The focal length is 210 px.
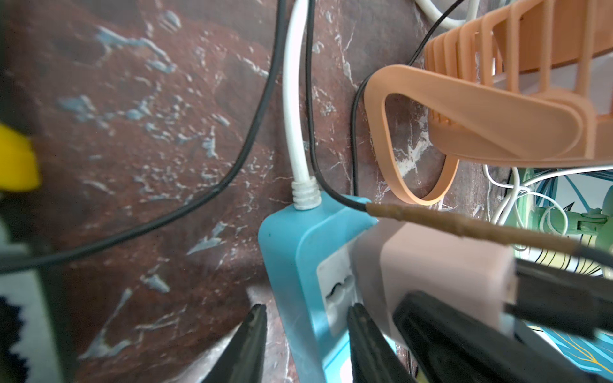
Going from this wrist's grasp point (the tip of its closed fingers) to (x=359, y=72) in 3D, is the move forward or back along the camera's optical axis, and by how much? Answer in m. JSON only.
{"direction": "forward", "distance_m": 0.041}

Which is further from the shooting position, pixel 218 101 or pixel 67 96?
pixel 218 101

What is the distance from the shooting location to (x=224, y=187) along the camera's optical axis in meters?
0.09

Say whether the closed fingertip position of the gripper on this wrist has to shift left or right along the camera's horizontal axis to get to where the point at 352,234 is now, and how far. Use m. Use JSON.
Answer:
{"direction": "right", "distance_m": 0.021}

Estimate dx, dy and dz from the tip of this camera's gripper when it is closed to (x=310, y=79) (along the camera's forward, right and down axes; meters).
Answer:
(0.017, 0.002, -0.105)

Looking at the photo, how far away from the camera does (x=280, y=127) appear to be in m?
0.10

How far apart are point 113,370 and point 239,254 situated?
0.169ft

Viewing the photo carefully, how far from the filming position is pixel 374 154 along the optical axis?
15.1cm

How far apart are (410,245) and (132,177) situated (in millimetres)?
96

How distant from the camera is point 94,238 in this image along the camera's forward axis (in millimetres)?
67

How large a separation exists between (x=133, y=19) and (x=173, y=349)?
110 mm

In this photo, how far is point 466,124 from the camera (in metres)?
0.10

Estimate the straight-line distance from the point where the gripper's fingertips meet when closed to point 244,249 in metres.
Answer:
0.04

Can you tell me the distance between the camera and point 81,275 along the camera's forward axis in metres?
0.07

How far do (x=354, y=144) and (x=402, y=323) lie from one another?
92 mm

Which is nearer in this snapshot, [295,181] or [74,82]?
[74,82]

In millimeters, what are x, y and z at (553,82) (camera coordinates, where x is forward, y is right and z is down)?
(88, 102, -42)

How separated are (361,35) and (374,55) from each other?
0.62 inches

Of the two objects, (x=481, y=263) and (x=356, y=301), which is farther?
(x=356, y=301)

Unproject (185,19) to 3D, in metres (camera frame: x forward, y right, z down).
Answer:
(0.078, -0.044, -0.058)

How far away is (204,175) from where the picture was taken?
85 mm

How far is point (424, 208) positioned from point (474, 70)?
0.09m

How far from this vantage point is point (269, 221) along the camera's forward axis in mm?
98

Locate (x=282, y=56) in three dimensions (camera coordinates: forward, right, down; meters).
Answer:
(0.102, -0.011, -0.060)

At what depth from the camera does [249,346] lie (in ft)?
0.23
